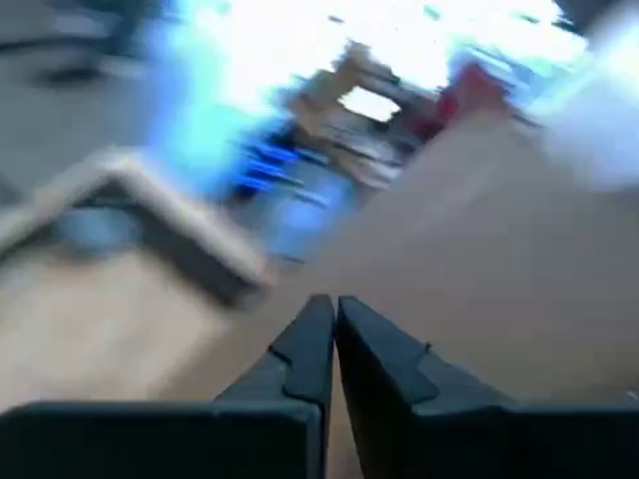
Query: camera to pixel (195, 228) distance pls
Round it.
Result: It's about 63 cm away.
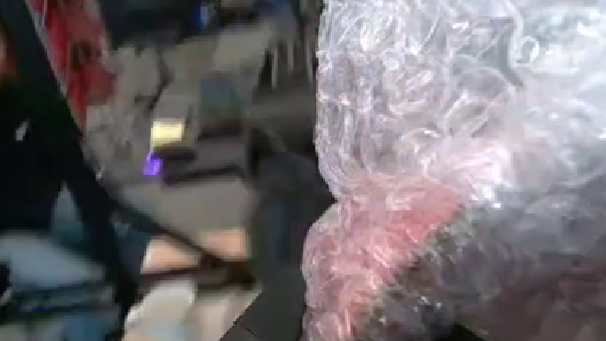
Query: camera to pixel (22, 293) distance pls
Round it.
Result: It's about 84 cm away.
